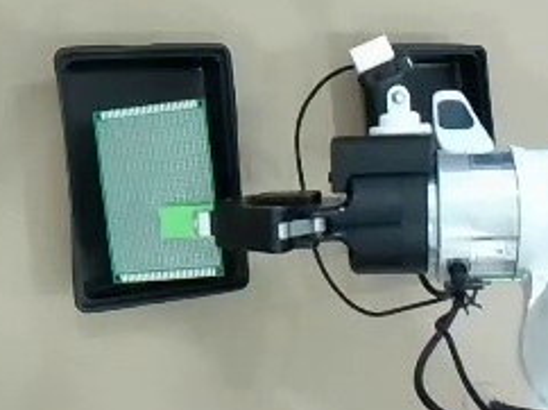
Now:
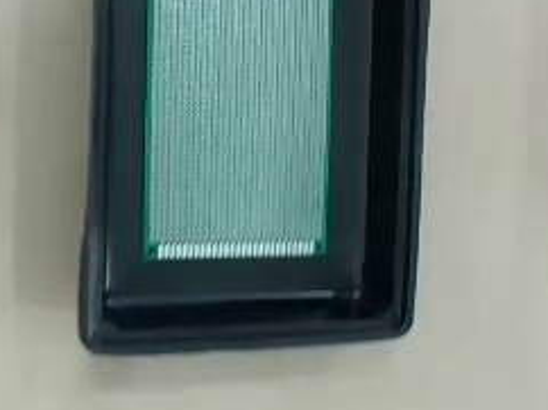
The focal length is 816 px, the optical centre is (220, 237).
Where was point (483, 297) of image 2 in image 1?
[296, 266]
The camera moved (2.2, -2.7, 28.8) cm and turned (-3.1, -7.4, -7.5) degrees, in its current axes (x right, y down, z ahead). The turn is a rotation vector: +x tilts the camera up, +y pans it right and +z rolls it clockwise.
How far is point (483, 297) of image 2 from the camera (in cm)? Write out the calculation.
Same point in image 1: (296, 266)
Lens distortion: too large to triangulate
Depth ≈ 38.2 cm
